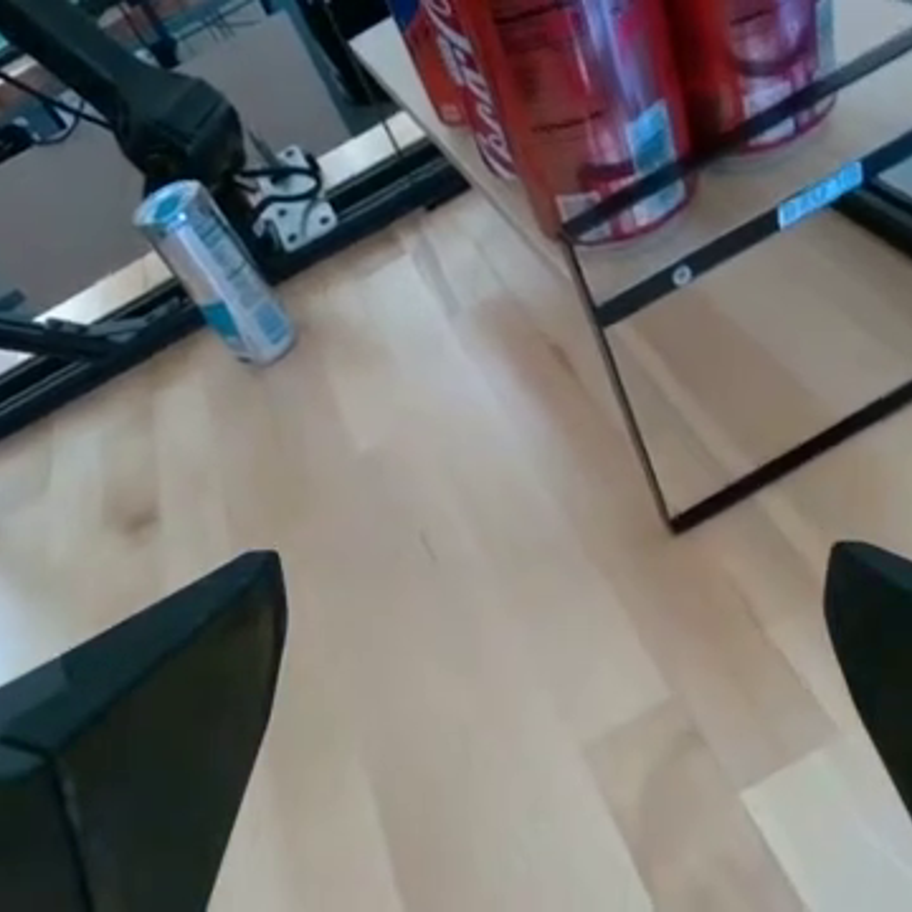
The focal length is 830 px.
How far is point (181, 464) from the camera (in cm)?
59.2
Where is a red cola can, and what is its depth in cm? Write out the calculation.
Pixel: (573, 54)
Endpoints: (501, 119), (672, 60)
Apparent size = √((672 - 501)² + (119 - 60)²) = 181 px
Actual size ≈ 6.0 cm
Depth = focal length · actual size / apparent size = 830 · 6.0 / 181 = 27.5 cm
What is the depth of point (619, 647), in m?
0.375
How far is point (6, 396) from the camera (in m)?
0.724
